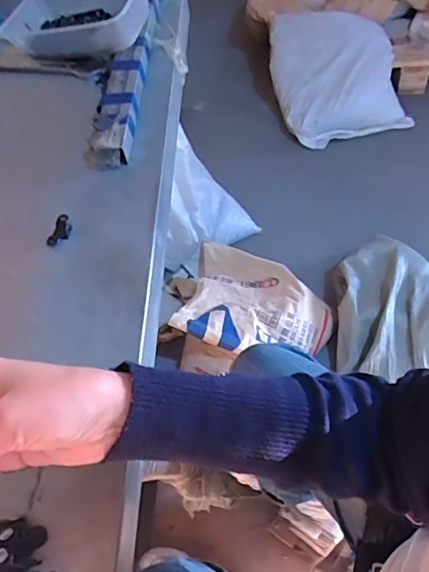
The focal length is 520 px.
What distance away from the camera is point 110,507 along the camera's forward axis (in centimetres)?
32.6

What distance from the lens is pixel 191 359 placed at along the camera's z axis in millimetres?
1260

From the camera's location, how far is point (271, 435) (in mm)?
302

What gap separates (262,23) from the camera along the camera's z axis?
190.3cm

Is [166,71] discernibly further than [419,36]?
No

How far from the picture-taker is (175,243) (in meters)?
1.456

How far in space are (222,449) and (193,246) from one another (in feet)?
3.919

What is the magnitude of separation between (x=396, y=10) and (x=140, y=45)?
63.81 inches

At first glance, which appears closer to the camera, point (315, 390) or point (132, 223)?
point (315, 390)

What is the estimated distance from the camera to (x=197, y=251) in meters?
1.479

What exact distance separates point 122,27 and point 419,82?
1556 millimetres

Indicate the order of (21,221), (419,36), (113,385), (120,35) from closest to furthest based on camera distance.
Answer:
(113,385) → (21,221) → (120,35) → (419,36)

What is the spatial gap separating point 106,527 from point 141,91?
431mm

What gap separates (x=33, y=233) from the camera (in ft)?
1.571

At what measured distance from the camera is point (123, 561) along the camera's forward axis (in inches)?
12.40

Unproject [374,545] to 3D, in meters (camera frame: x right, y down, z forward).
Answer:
(0.144, 0.234, 0.429)

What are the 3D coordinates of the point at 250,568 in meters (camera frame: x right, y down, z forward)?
(0.072, 0.577, 0.997)

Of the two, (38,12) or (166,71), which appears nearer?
(166,71)

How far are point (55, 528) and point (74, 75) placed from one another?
0.484 meters

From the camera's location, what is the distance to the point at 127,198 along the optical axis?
49.2cm

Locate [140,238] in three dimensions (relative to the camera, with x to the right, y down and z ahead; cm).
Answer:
(-6.2, -3.8, 46.5)

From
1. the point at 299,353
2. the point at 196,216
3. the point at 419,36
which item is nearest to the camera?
the point at 299,353

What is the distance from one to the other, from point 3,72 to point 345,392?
0.534m
